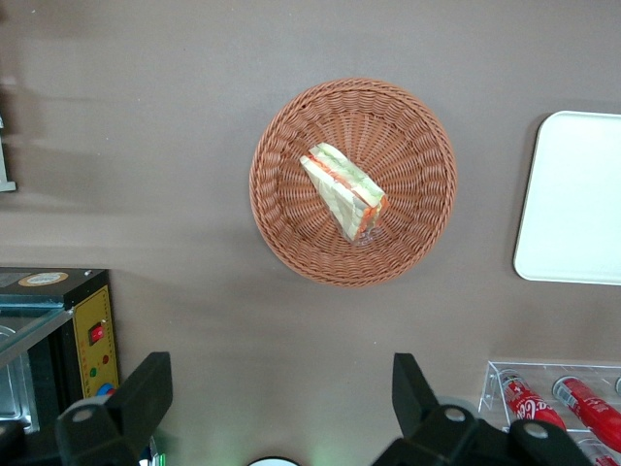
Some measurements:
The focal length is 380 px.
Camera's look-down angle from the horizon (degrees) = 78
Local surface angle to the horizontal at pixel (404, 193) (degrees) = 3
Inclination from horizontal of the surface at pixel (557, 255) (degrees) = 1
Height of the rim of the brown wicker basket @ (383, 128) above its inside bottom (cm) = 4.5
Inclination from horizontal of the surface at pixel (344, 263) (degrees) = 51
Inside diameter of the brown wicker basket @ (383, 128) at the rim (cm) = 27.4
